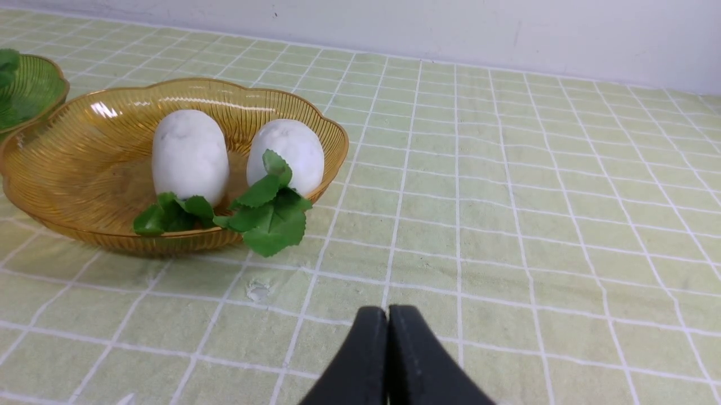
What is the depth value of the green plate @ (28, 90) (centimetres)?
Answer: Roughly 48.5 centimetres.
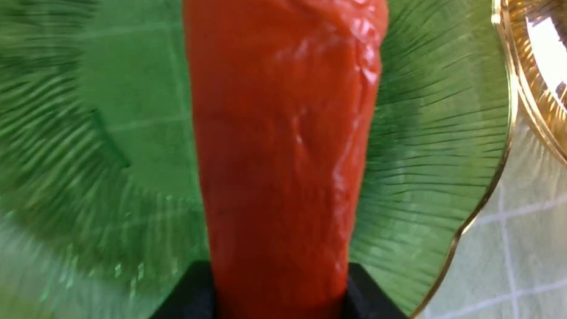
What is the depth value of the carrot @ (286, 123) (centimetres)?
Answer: Roughly 8.1 centimetres.
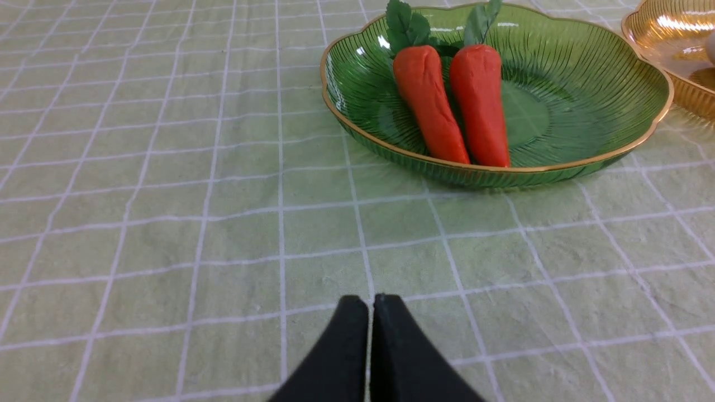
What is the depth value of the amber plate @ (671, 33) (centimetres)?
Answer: Roughly 45.5 centimetres.
